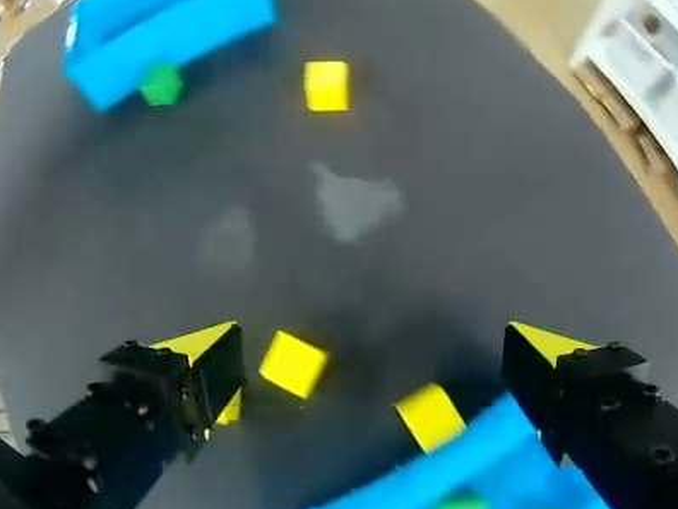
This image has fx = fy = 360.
Q1. Identify whichever of point (451, 35) and point (524, 259) lies farther from the camera. Reply in plain English.
A1. Of point (451, 35) and point (524, 259), the more remote from the camera is point (451, 35).

Q2. Tell me how far into the scene point (315, 208) sits, measured from the camera. Report lengths in centimeters. Reply in plain English.
A2. The camera is separated from point (315, 208) by 26.6 cm.

Q3. depth from camera for point (105, 259)
Report lengths in centimeters. Reply in plain English.
A3. In camera coordinates, point (105, 259) has a depth of 26.8 cm.

Q4. Give me the depth of point (182, 14). Report lengths in centimeters. Reply in plain English.
A4. From the viewpoint of this photo, point (182, 14) is 25.9 cm away.

Q5. Quick one: how much further out is point (481, 0) than point (343, 254) in centimeters? Reply in plain English.
A5. The distance from the camera to point (481, 0) exceeds that to point (343, 254) by 99.1 cm.

